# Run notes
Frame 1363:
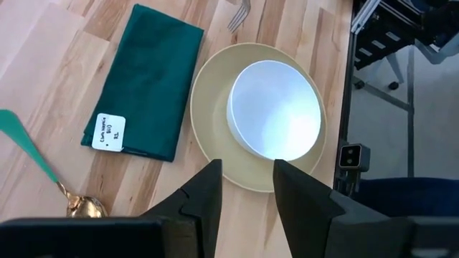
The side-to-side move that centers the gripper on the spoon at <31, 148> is 0.26 metres to the left.
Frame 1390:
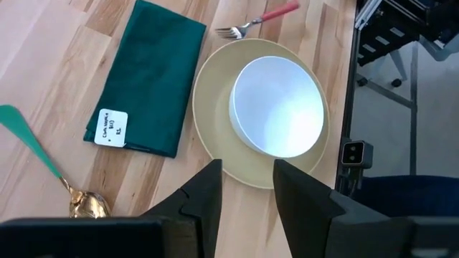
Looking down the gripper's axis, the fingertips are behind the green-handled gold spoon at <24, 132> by 0.17 metres.
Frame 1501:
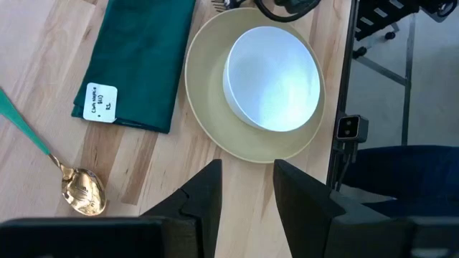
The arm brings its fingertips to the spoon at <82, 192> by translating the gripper 0.19 metres to the left, 0.11 metres down and 0.14 metres forward.
